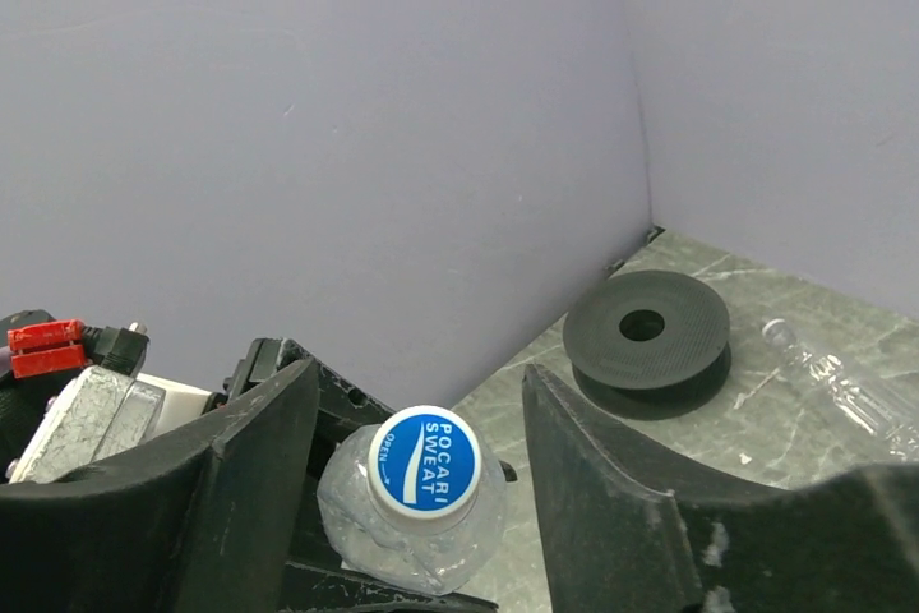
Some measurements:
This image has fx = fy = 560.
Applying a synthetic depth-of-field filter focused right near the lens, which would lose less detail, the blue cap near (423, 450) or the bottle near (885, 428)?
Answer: the blue cap
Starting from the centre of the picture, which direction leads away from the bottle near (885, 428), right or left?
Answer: left
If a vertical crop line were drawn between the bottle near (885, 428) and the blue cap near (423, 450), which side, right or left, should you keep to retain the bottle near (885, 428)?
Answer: right
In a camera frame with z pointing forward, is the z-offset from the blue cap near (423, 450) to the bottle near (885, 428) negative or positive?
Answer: positive
